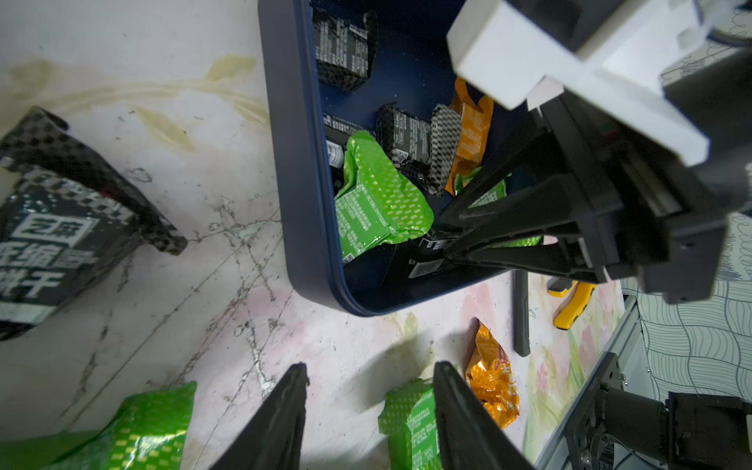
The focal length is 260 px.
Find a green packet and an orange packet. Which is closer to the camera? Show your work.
Green packet: at (385, 212), depth ≈ 14.8 cm
Orange packet: at (476, 113), depth ≈ 22.7 cm
Comparison: 14.8 < 22.7
Closer to the camera: green packet
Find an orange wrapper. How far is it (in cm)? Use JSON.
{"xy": [489, 376], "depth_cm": 21.7}
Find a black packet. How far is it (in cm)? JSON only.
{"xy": [346, 43], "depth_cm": 16.1}
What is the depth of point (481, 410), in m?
0.071
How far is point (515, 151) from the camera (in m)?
0.145
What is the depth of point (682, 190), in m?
0.089
